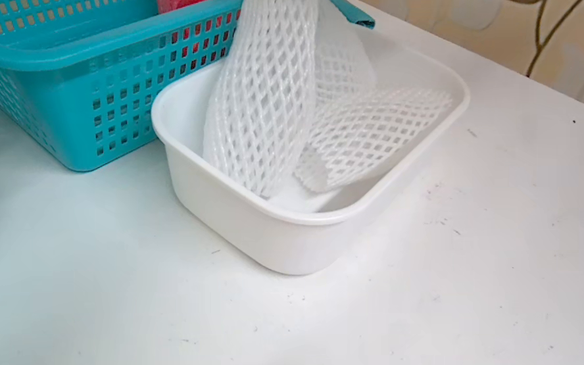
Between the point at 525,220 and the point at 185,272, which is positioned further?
the point at 525,220

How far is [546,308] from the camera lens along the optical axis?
0.305 meters

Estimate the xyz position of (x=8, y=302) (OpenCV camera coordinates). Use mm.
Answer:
(-166, 66, 247)

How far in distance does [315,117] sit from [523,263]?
7.50 inches

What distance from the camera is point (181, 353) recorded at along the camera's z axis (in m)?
0.239

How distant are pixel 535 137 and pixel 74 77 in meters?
0.427

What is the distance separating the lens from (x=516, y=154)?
0.444 metres

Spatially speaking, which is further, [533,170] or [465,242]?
[533,170]

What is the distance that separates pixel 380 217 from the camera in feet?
1.145

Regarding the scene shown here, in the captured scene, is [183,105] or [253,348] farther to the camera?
[183,105]

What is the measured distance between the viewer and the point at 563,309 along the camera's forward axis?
0.307m

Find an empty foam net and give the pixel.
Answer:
(269, 97)

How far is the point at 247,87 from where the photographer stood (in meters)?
0.318

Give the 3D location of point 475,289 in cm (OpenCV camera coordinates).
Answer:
(13.0, 7.3, 30.9)

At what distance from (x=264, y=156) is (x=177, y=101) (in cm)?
6.9

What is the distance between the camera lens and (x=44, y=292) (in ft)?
0.837

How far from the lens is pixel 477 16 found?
654 millimetres

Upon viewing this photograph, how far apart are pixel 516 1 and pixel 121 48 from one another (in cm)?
53.0
